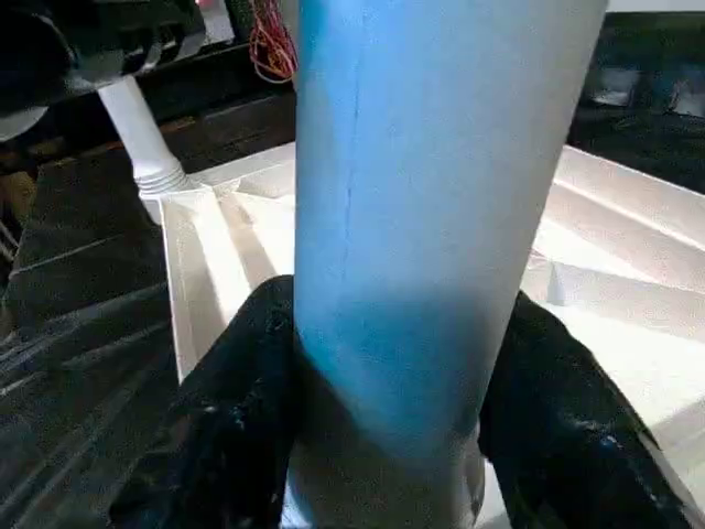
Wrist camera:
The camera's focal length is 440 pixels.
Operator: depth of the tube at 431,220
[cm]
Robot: about 6.2 cm
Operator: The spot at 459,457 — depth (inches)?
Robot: about 3.2 in
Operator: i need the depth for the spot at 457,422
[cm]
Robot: about 7.8 cm
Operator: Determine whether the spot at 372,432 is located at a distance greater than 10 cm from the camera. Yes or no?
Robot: no
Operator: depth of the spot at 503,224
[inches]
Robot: about 2.5 in
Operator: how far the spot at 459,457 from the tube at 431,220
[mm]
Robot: about 48 mm
